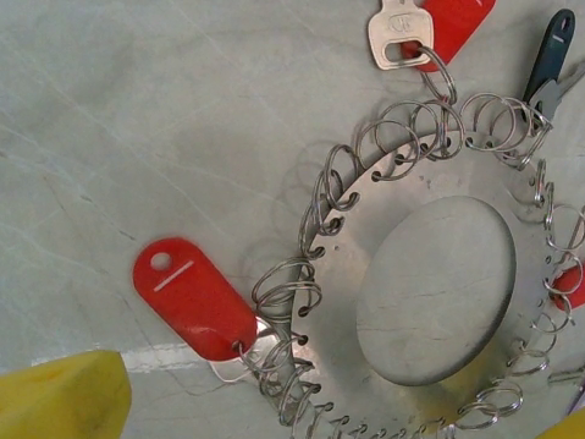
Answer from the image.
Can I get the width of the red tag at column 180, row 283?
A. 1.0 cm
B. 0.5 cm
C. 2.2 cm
C
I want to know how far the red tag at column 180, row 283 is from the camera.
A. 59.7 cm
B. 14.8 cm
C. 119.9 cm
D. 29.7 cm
B
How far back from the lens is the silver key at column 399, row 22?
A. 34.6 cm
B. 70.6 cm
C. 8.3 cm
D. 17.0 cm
D
